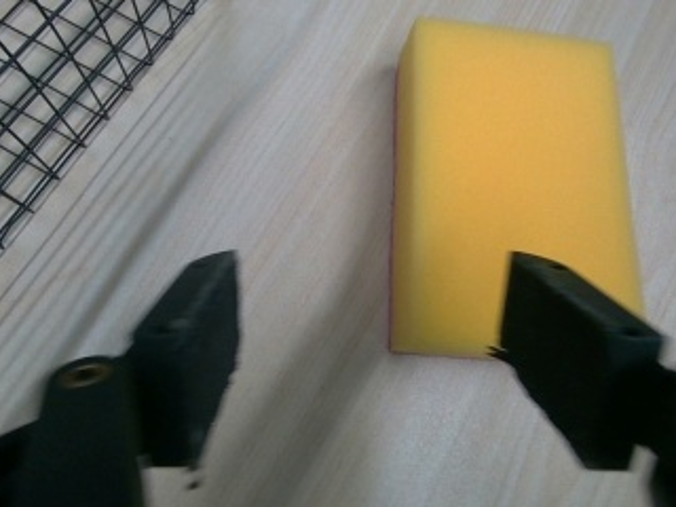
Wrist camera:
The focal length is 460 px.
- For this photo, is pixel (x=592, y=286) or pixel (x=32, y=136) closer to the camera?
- Pixel (x=592, y=286).
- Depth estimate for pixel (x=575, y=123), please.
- 15 cm.
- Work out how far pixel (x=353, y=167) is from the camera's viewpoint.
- 17 cm.
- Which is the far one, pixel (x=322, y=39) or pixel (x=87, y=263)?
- Pixel (x=322, y=39).
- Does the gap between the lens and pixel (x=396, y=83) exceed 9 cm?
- Yes.
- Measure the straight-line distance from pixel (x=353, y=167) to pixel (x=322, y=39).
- 5 cm.
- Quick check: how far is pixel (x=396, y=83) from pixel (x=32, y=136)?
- 13 cm.
